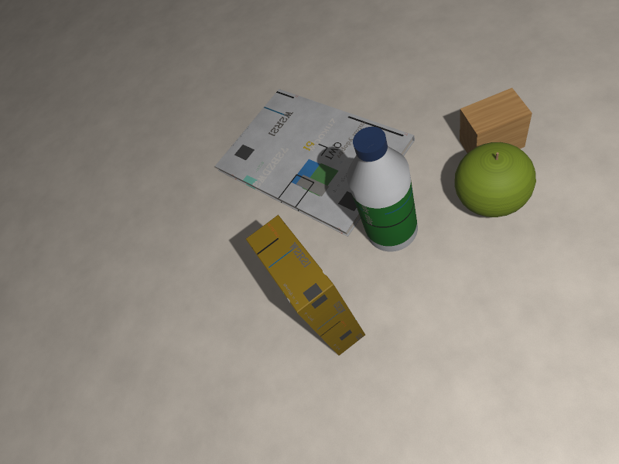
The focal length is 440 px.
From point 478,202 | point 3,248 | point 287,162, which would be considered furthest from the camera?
point 3,248

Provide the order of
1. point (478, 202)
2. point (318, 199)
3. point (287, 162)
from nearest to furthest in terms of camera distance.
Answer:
point (478, 202) → point (318, 199) → point (287, 162)

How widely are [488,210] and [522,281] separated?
0.083 meters

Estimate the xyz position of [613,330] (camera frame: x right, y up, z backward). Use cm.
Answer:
(29.3, -9.5, -42.3)

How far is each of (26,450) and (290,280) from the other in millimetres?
434

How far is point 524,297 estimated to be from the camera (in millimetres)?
460

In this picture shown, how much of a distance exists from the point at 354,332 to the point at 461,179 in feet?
0.660

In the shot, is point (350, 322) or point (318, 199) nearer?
point (350, 322)

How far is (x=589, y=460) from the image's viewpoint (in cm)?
38.2

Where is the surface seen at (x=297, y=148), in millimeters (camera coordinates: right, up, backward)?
(-17, 120, -629)

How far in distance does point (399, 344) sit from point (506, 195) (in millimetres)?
192

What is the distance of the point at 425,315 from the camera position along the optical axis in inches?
18.89

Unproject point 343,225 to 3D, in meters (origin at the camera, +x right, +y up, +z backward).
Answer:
(0.042, 0.008, -0.548)

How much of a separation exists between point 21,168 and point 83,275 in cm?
31.7

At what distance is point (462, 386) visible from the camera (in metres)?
0.437

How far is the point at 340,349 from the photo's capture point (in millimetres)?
474

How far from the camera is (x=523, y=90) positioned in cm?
58.2

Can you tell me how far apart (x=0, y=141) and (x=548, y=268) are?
98.1cm

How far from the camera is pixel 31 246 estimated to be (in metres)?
0.705

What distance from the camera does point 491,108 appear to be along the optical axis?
0.509 metres

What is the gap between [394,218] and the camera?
460 mm

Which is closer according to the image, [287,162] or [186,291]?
[186,291]

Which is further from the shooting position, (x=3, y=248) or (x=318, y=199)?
(x=3, y=248)
